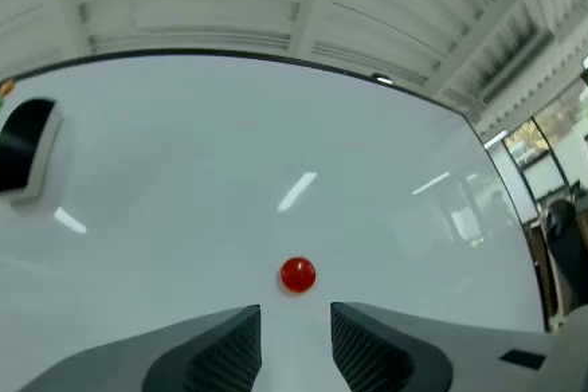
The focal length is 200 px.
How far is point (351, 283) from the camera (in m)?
0.188
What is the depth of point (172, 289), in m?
0.134
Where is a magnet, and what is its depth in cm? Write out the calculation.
Location: (298, 274)
Edges: (279, 275), (316, 275)
Size in the image = 316 - 279 = 37 px
True size ≈ 3.1 cm
Depth = focal length * true size / size in the image = 200 * 3.1 / 37 = 16.8 cm
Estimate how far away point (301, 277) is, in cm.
16.5
